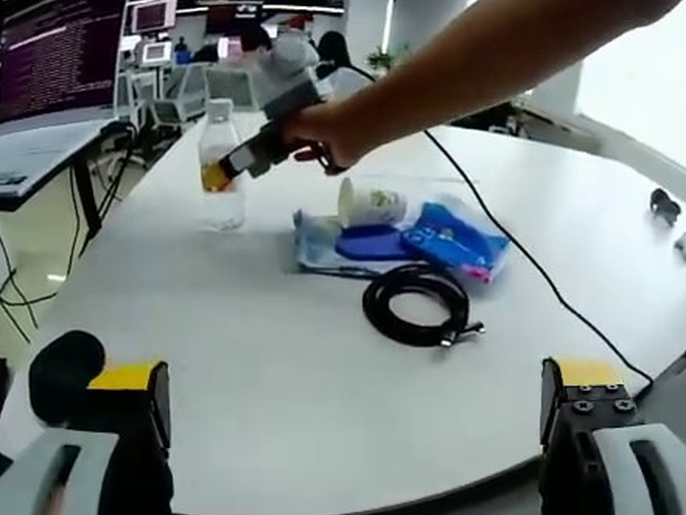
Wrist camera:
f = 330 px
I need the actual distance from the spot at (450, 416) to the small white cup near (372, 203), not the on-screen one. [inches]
roughly 10.9 inches
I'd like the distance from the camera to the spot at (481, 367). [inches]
11.3 inches.
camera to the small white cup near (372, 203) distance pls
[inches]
The depth is 16.7 inches.
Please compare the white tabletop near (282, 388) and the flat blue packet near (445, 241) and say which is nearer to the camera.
Closer: the white tabletop
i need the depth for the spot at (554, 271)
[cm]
It's roughly 43.2 centimetres from the lens.
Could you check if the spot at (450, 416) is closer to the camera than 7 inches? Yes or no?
No.
